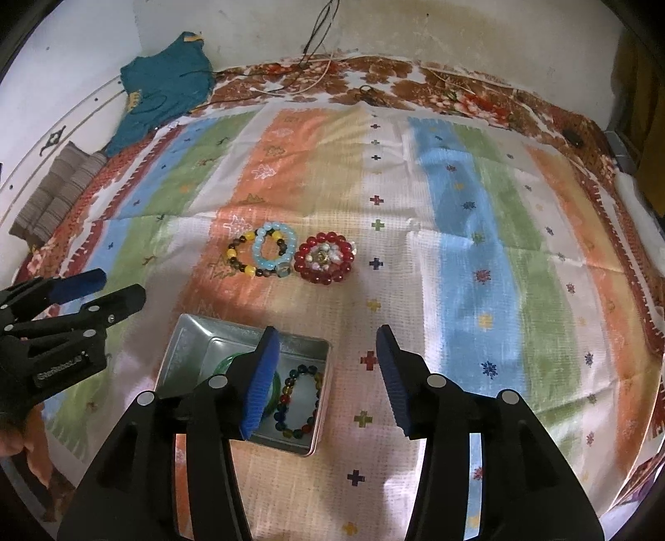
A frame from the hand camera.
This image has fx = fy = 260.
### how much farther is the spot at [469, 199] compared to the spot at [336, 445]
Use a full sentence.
The spot at [469, 199] is farther from the camera than the spot at [336, 445] by 157 millimeters.

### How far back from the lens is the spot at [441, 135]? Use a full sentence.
The distance between the lens and the spot at [441, 135] is 466 millimeters.

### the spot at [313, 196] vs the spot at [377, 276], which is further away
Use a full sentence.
Given the spot at [313, 196] and the spot at [377, 276], the farther one from the lens is the spot at [313, 196].

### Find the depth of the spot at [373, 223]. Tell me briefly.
The spot at [373, 223] is at a depth of 324 millimeters.

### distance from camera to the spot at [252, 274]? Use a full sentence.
Looking through the camera, the spot at [252, 274] is about 301 millimeters away.

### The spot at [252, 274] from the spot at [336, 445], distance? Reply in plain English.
Straight-line distance, the spot at [252, 274] to the spot at [336, 445]: 212 millimeters.

